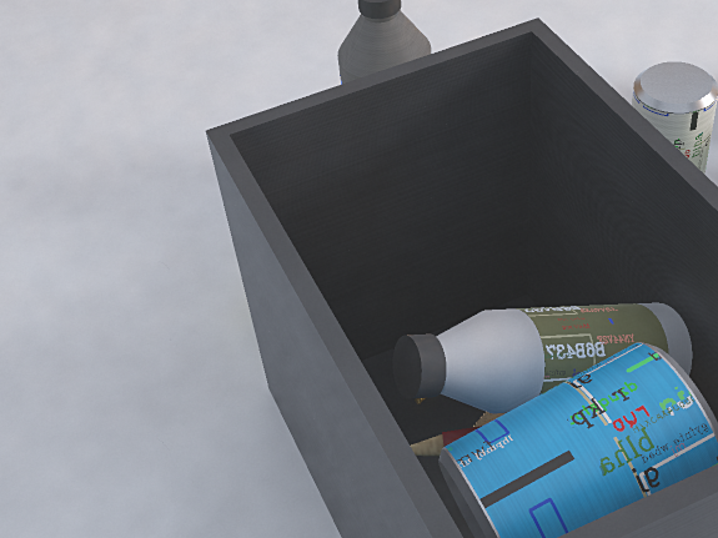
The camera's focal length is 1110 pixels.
Query: Need depth of the bottle near 530,351 from the camera. Report lengths in cm.
Result: 52.5 cm
Query: Pixel 370,361 and the bottle near 530,351: distance? Report lengths in cm.
Result: 23.4 cm
Query: What's the camera depth reading for the can near 581,452? Report lengths in cm.
Result: 46.7 cm
Query: When you look at this photo, can you tell me which of the two, pixel 421,134 or pixel 555,415, is positioned farther away from the camera that took it?
Result: pixel 421,134
Query: Give me the depth of pixel 370,361. Report lengths in cm.
Result: 74.6 cm
Query: please estimate depth for pixel 331,251
Report lengths in cm.
Result: 66.8 cm
Query: Give me the depth of pixel 342,197. Report lengths in cm.
Result: 64.3 cm
